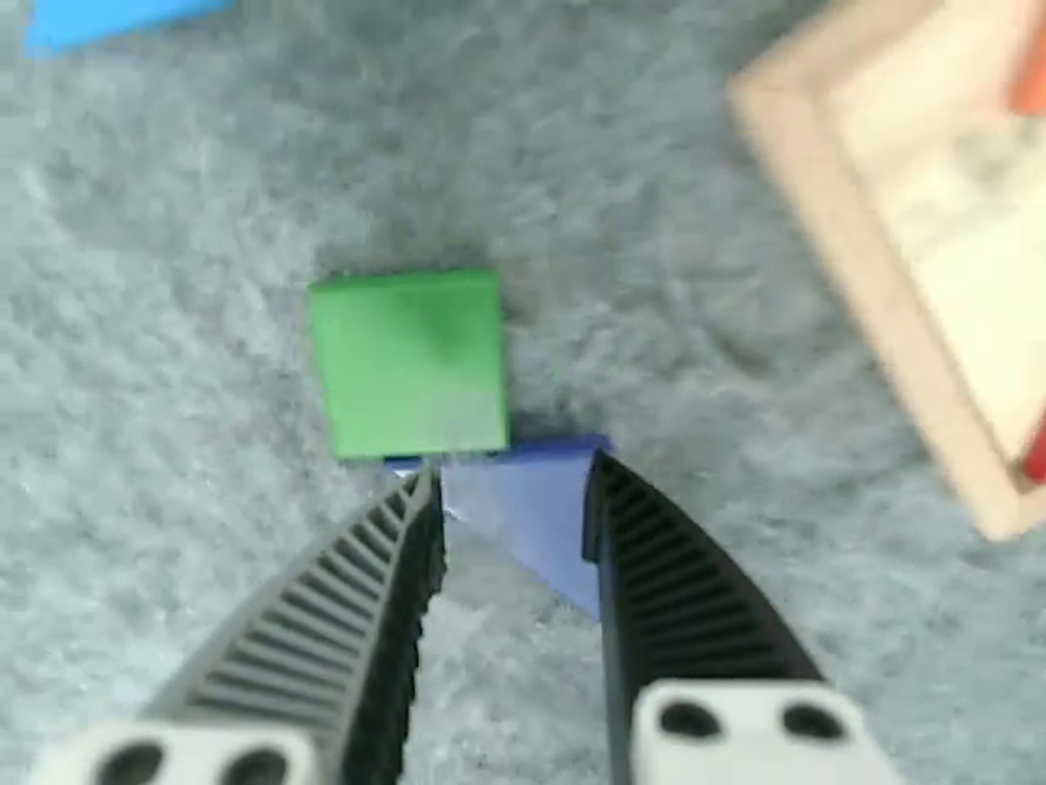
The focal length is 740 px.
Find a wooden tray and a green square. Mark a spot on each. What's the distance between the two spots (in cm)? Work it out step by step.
Wooden tray: pixel (876, 118), depth ≈ 13.2 cm
Green square: pixel (409, 344), depth ≈ 14.2 cm
Difference across the image ≈ 9.4 cm
Depth difference = 14.2 − 13.2 = 1.0 cm
Total distance = √(difference across the image² + depth difference²) = √(9.4² + 1.0²) = 9.5 cm
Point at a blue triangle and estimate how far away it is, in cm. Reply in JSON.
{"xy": [56, 25], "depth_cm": 10.7}
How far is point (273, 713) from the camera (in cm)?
7.8
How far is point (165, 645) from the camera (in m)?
0.185
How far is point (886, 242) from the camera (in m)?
0.141
